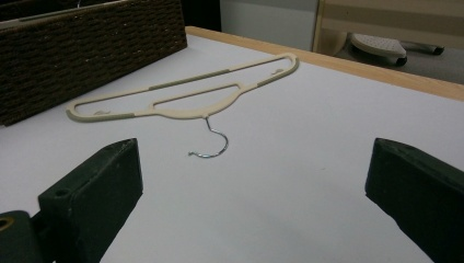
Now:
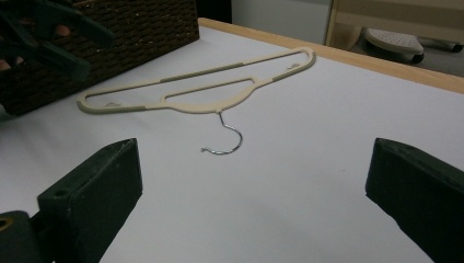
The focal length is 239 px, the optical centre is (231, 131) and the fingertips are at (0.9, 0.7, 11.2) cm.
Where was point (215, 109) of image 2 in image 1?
[202, 115]
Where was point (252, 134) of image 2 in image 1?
[238, 137]
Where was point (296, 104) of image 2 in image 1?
[279, 108]
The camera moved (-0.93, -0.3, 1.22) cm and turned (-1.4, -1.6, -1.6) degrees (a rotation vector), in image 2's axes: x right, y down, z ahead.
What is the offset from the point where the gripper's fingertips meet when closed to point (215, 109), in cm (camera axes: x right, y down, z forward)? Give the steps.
In image 1: (202, 115)
Lens distortion: small
Corrected for the turn = (202, 115) rotated by (1.4, 1.6, 1.6) degrees = (209, 108)
Disparity in x = 209 - 215 = -6 px, too small to triangulate
Depth ≈ 33.2 cm
Right of the camera = (x - centre x) · depth / focal length = (215 - 231) · 33.2 / 239 = -2.2 cm
Down from the camera = (y - centre y) · depth / focal length = (109 - 131) · 33.2 / 239 = -3.1 cm
From the fingertips = (right, down, depth) - fingertips = (-2.2, -3.1, 33.2) - (0.9, 0.7, 11.2) = (-3.1, -3.8, 22.0) cm
Between the fingers? no
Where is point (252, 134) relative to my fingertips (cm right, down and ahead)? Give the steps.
In image 1: (238, 137)
Lens distortion: small
Corrected for the turn = (238, 137) rotated by (1.4, 1.6, 1.6) degrees = (245, 131)
Disparity in x = 245 - 252 = -7 px, too small to triangulate
Depth ≈ 29.5 cm
Right of the camera = (x - centre x) · depth / focal length = (252 - 231) · 29.5 / 239 = 2.6 cm
Down from the camera = (y - centre y) · depth / focal length = (134 - 131) · 29.5 / 239 = 0.4 cm
From the fingertips = (right, down, depth) - fingertips = (2.6, 0.4, 29.5) - (0.9, 0.7, 11.2) = (1.7, -0.3, 18.3) cm
Between the fingers? no
